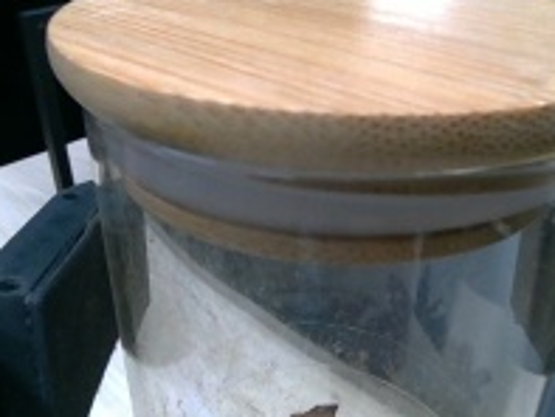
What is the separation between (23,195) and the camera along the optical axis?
1.461ft

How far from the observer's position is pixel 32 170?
0.478m

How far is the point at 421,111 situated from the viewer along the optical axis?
43mm

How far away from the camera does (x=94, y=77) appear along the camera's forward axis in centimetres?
5.0

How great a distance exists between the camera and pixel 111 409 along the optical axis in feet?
0.907

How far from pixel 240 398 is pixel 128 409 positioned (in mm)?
237

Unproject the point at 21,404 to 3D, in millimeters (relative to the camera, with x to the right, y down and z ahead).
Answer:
(-28, 22, 68)

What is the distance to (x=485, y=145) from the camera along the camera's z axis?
0.044 metres

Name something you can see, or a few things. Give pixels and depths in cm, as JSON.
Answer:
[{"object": "jar", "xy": [353, 260], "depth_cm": 5.0}]

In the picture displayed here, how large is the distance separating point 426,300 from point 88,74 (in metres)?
0.034

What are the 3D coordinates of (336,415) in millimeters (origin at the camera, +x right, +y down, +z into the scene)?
(5, 19, 58)

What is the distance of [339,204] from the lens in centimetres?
4.6

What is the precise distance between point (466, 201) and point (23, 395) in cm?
5.2

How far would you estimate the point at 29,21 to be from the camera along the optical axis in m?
0.364
